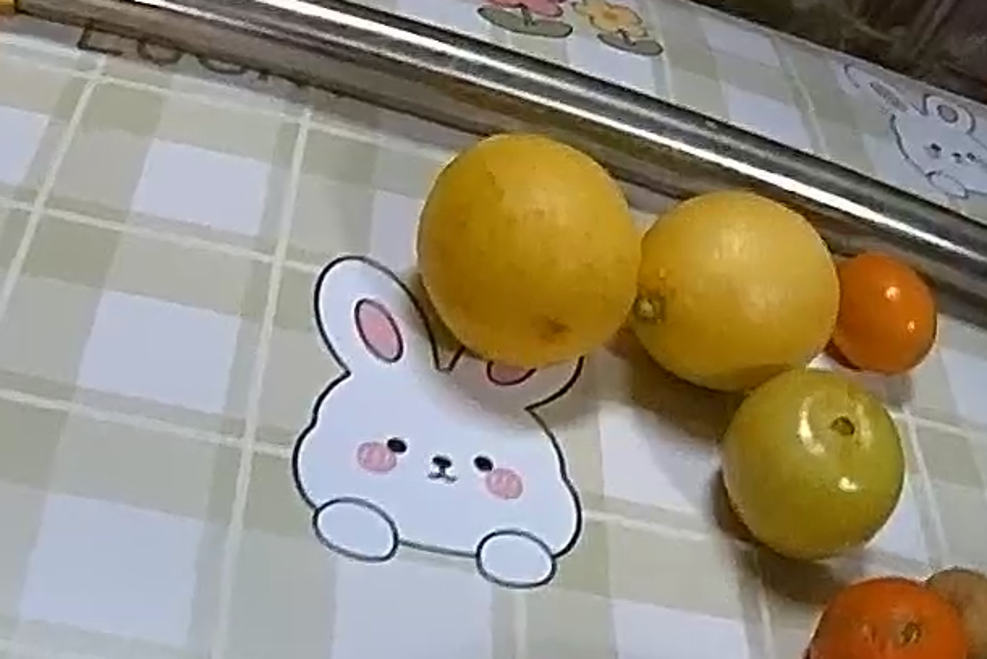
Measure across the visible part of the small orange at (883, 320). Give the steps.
Physical size ≈ 3.5 cm
Edge pixels: (877, 374), (892, 257)
Size in pixels = √((892 - 877)² + (374 - 257)²) = 118 px
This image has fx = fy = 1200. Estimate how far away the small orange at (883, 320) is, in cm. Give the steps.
Distance from the camera = focal length × physical size / size in pixels = 1200 × 3.5 / 118 = 35.6 cm
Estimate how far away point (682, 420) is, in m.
0.32
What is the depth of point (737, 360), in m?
0.30
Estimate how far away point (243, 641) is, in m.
0.23
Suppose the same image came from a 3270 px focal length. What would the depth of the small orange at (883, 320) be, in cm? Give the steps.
Distance from the camera = focal length × physical size / size in pixels = 3270 × 3.5 / 118 = 97.0 cm
